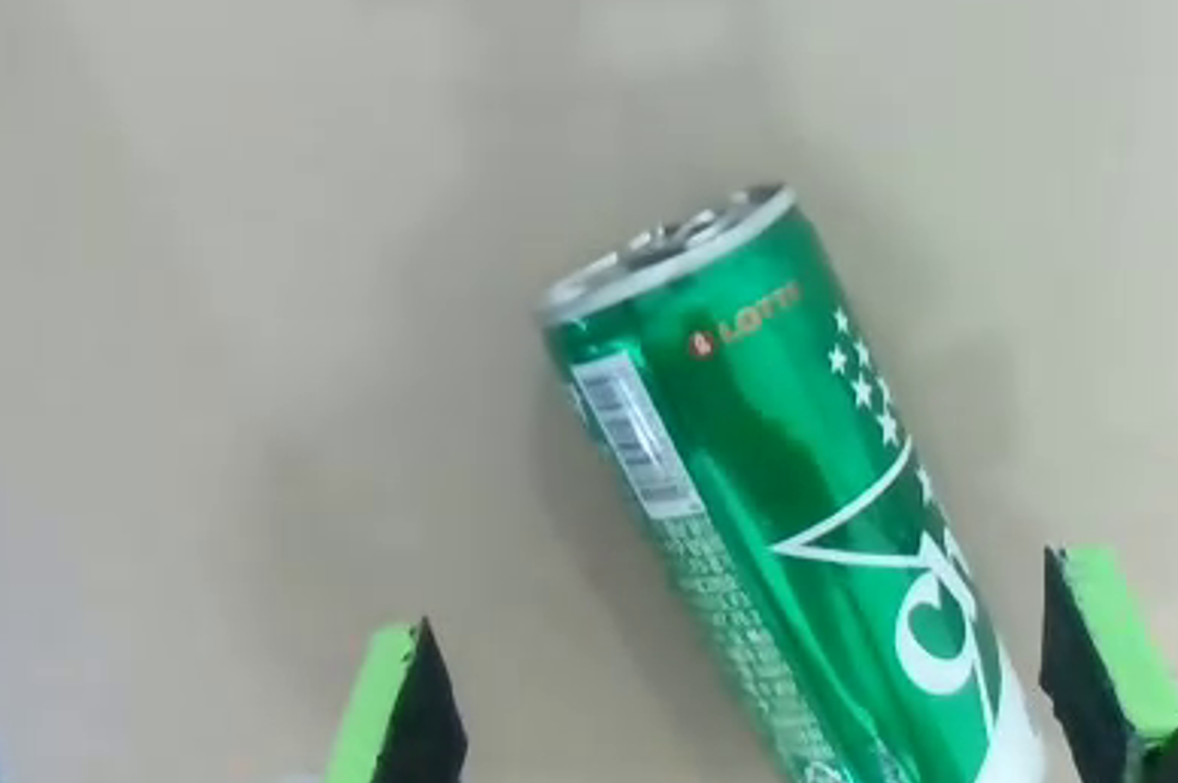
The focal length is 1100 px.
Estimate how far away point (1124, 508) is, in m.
0.23
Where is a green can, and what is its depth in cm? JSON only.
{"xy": [708, 347], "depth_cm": 16.7}
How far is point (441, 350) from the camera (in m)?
0.22
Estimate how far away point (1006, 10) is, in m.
0.21
